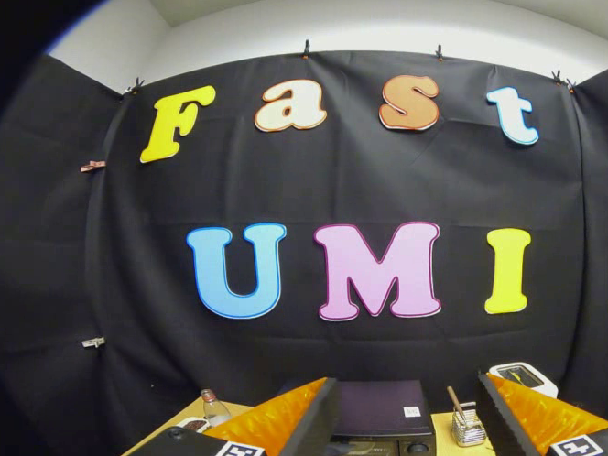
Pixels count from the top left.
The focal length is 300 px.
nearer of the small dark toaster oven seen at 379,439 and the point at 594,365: the small dark toaster oven seen at 379,439
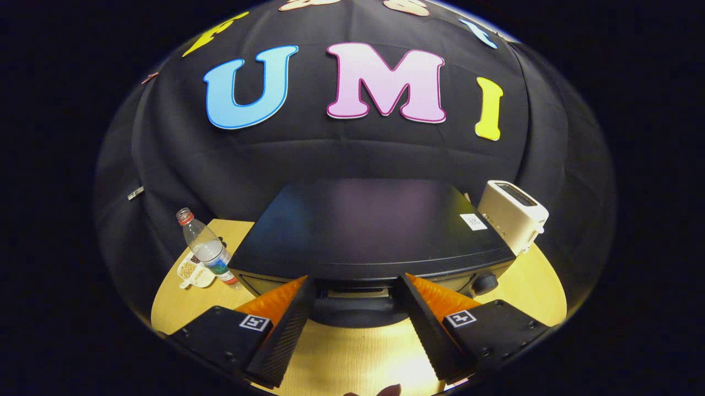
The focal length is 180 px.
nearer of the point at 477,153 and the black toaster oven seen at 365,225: the black toaster oven seen at 365,225
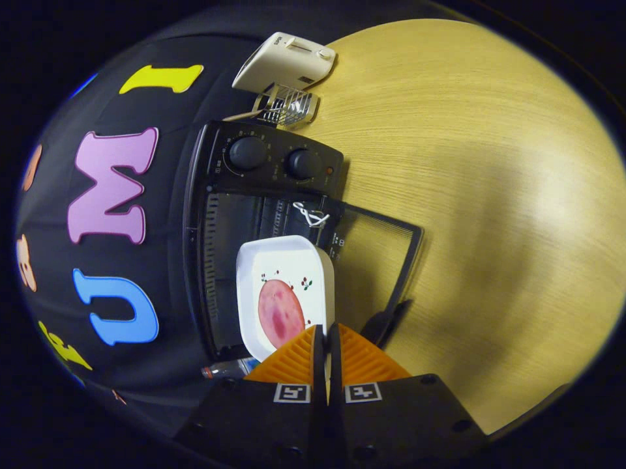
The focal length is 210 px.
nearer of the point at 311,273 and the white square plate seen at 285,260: the point at 311,273
